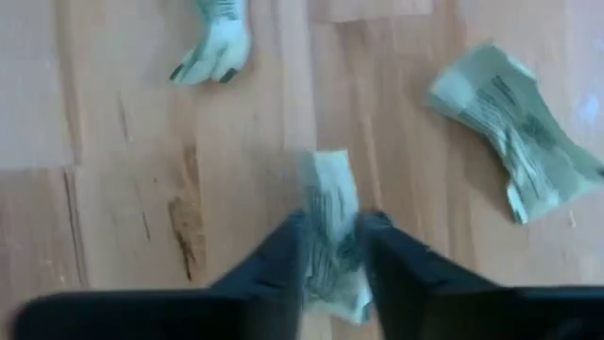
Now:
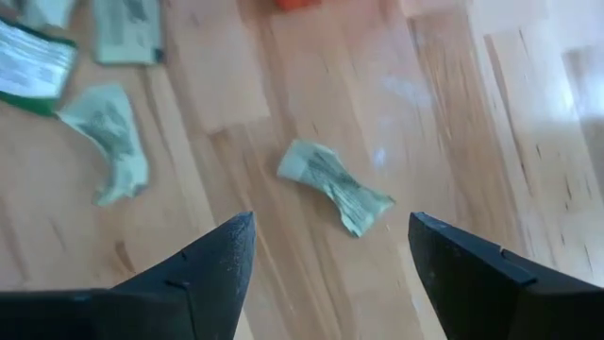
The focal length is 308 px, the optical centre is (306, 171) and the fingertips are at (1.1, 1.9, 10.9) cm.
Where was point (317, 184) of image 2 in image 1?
[487, 125]
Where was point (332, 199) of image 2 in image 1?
[502, 155]
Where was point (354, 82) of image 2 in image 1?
out of view
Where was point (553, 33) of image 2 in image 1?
out of view
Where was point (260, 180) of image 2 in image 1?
[392, 104]
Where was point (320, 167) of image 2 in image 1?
[494, 102]
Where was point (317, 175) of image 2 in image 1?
[490, 111]
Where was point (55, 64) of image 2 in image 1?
out of view
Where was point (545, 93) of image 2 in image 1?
out of view
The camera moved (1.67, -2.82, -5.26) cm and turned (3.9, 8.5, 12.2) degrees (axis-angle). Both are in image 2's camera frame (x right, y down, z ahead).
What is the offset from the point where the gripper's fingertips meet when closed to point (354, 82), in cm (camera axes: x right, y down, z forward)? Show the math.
Same point in image 1: out of view, so can't triangulate
Depth by eye ≈ 16.8 cm
Right of the camera = (x − centre x) × depth / focal length = (354 − 306) × 16.8 / 308 = 2.6 cm
Down from the camera = (y − centre y) × depth / focal length = (82 − 171) × 16.8 / 308 = -4.9 cm
From the fingertips = (right, down, depth) − fingertips = (2.6, -4.9, 16.8) − (1.1, 1.9, 10.9) = (1.5, -6.8, 5.9) cm
Would the fingertips close on that exact spot? no
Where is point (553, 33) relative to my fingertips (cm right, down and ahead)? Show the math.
Same point in image 1: out of view, so can't triangulate
Depth by eye ≈ 18.5 cm
Right of the camera ≈ 15.0 cm
Down from the camera ≈ -8.4 cm
From the fingertips = (right, down, depth) − fingertips = (15.0, -8.4, 18.5) − (1.1, 1.9, 10.9) = (13.9, -10.3, 7.6) cm
Would the fingertips close on that exact spot? no
